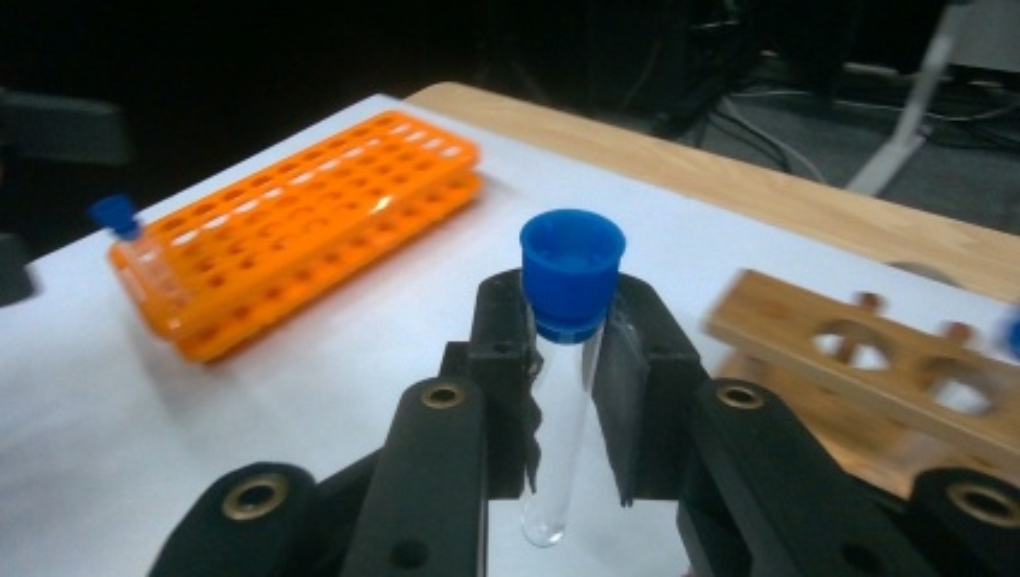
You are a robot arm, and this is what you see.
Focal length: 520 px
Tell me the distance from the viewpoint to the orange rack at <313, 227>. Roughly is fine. around 35 centimetres
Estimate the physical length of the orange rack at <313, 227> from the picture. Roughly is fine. around 24 centimetres
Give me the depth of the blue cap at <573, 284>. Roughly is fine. around 7 centimetres
